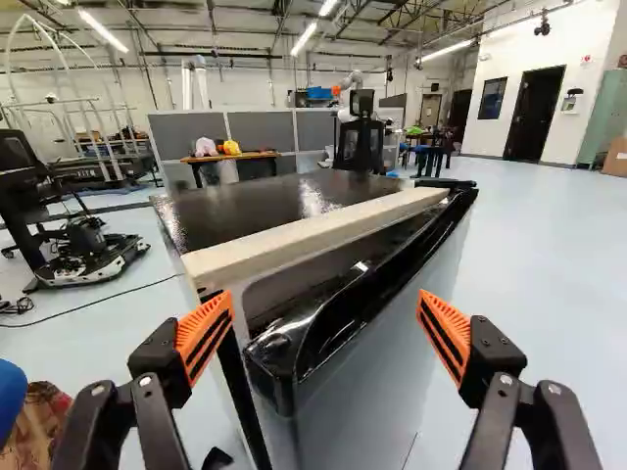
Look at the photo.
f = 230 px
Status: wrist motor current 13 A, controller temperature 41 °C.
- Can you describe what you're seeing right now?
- Two orange-padded gripper fingers are on either side of the corner of a large, glossy black-topped object with a pale strip along its edge, in a big workshop-like room with a light floor.
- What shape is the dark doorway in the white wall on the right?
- It is a tall, upright rectangle.
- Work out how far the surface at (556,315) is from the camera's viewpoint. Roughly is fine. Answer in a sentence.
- The camera sees the surface at (556,315) at a depth of 1156mm.
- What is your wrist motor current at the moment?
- 13 A
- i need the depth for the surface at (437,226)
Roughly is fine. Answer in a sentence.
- The range from the camera to the surface at (437,226) is 333mm.
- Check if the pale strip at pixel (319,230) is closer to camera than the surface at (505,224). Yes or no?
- Yes.
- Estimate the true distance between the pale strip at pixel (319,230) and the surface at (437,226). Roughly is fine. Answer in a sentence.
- A straight line from the pale strip at pixel (319,230) to the surface at (437,226) would be 186mm long.
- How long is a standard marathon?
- A standard marathon is about 42.2 kilometres, or 26.2 miles, long.
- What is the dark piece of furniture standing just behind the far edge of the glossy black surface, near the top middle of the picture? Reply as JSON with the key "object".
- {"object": "office chair"}
